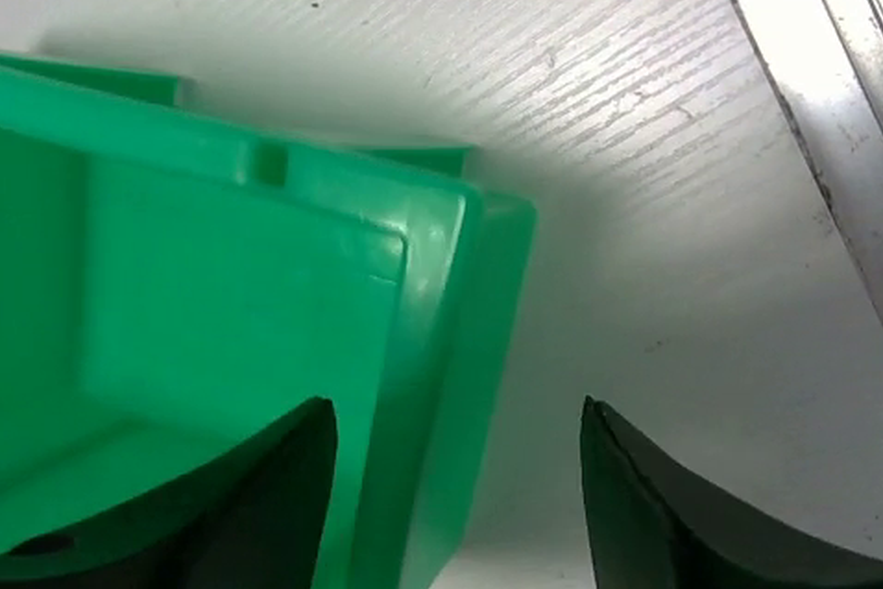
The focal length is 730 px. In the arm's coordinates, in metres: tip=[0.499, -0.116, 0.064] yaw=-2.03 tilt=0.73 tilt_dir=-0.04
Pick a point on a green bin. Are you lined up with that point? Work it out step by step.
Green bin: at (174, 307)
Going straight down, the gripper lands at: (457, 418)
Offset right in the image ≈ -0.111 m
Offset up in the image ≈ 0.008 m
Image right, in the arm's axes = (cos(yaw), sin(yaw)) = (cos(-2.03), sin(-2.03)) = (-0.443, -0.896)
Image up, in the arm's axes = (-sin(yaw), cos(yaw)) = (0.896, -0.443)
Move = offset right * image right + offset up * image up = -0.111 * (-0.443, -0.896) + 0.008 * (0.896, -0.443) = (0.056, 0.096) m
Target = tip + move = (0.499, -0.116) + (0.056, 0.096) = (0.555, -0.020) m
Distance to move = sqrt(0.056^2 + 0.096^2) = 0.111 m
Lined up (within 0.02 m)? 0.111 >= 0.02, so no
